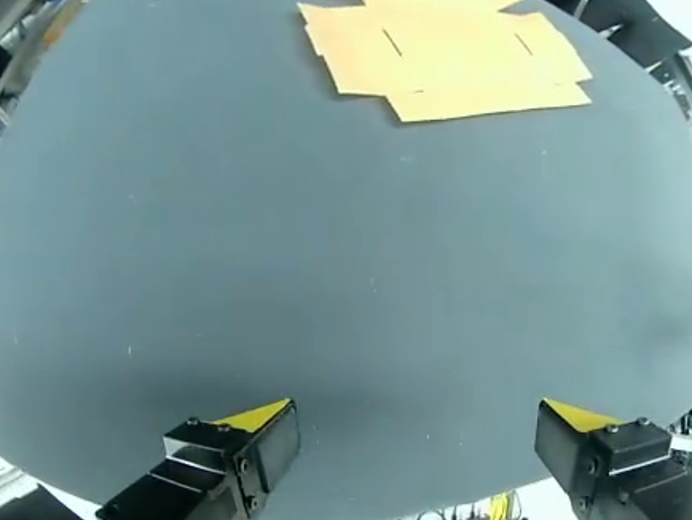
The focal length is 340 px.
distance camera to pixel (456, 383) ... 21.9 cm
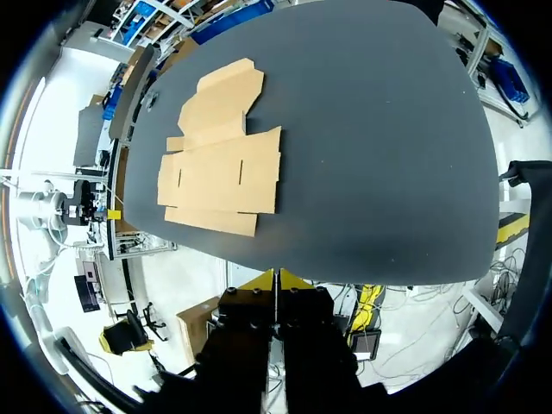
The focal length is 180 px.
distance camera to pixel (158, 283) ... 182.2 cm
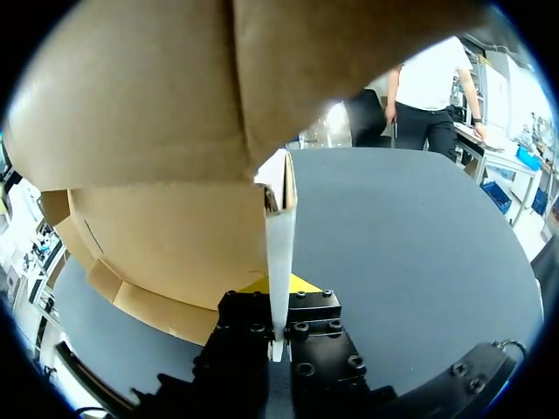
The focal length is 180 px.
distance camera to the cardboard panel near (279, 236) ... 5.7 cm
